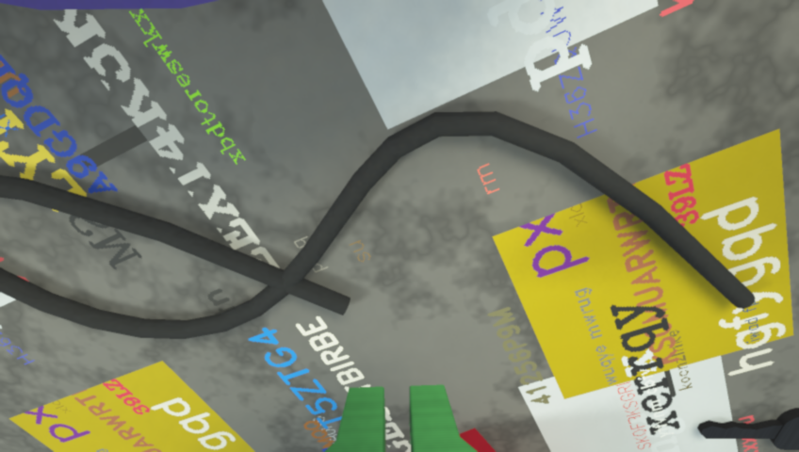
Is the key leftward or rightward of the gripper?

right

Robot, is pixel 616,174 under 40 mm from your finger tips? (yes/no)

no

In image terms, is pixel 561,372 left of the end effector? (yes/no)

no

